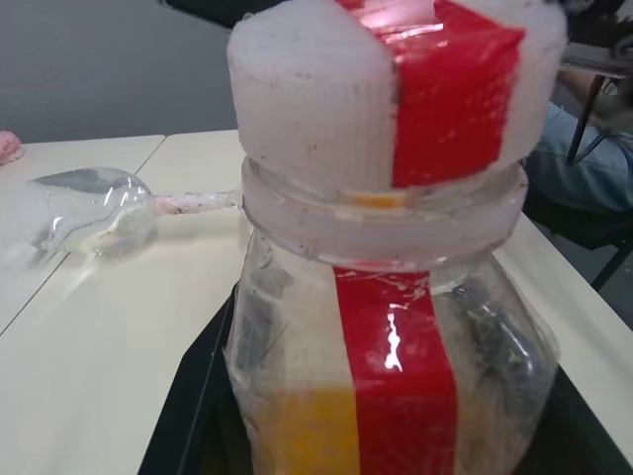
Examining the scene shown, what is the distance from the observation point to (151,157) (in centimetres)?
51.5

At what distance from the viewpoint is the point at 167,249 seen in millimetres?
326

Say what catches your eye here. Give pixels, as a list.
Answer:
- glass (90, 209)

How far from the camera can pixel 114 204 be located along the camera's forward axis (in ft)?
0.994

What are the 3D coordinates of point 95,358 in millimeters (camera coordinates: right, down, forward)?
(-135, 73, 236)

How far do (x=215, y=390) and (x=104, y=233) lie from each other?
0.957ft

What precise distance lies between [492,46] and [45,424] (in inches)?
10.00

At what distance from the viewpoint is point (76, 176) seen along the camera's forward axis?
0.307 metres

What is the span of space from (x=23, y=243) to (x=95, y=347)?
6.93 inches

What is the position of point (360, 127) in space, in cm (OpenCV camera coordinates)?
(0.8, -2.0, 7.1)

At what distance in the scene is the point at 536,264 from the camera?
0.945ft

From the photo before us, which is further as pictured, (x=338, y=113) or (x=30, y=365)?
(x=30, y=365)

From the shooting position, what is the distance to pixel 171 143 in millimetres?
555

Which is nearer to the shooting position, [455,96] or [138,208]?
[455,96]

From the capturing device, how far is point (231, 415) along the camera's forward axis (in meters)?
0.062

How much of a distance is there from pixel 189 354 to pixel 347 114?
51 millimetres

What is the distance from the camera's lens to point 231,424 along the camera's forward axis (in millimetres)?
62
